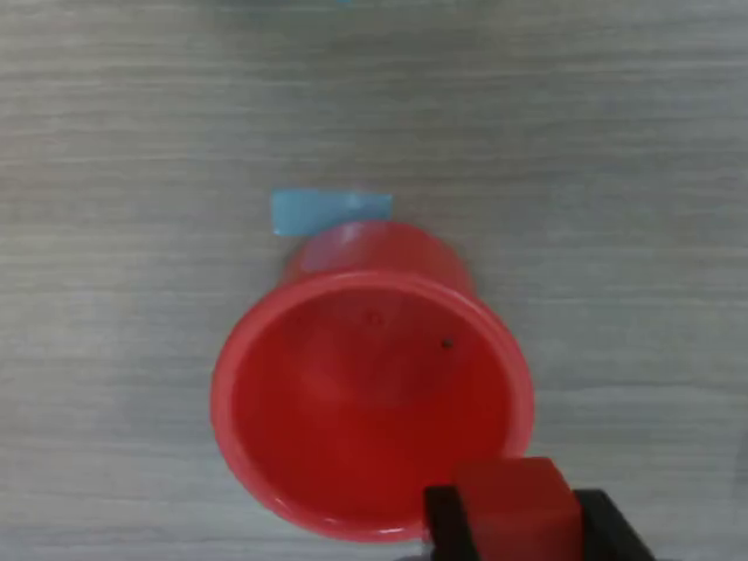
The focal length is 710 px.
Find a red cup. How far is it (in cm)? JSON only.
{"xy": [369, 376], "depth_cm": 28.6}
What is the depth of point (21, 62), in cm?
24.7
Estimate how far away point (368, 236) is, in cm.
24.3
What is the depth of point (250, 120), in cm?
25.2
